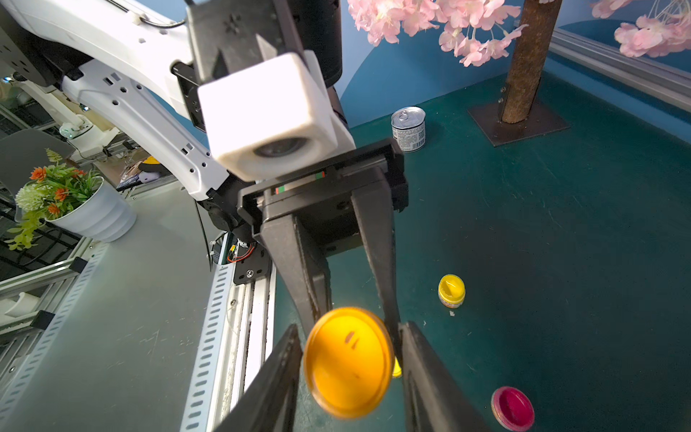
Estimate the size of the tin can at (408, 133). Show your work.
Real size ≈ 9.9 cm
Edges: (408, 107), (408, 152)
Size in the image = 152 - 107 = 45 px
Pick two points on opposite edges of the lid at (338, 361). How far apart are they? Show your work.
Real size ≈ 3.2 cm
Edges: (304, 358), (392, 367)
Size in the image = √((392 - 304)² + (367 - 358)²) = 88 px
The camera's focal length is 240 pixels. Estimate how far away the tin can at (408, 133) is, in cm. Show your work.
Depth = focal length × real size / size in the image = 240 × 9.9 / 45 = 52.8 cm
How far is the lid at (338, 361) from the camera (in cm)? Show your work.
Depth = focal length × real size / size in the image = 240 × 3.2 / 88 = 8.7 cm
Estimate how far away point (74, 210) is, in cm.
54.6
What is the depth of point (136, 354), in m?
0.421
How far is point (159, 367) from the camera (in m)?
0.395
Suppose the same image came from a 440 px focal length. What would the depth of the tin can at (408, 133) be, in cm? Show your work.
Depth = focal length × real size / size in the image = 440 × 9.9 / 45 = 96.8 cm
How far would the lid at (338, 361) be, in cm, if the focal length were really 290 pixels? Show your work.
Depth = focal length × real size / size in the image = 290 × 3.2 / 88 = 10.5 cm
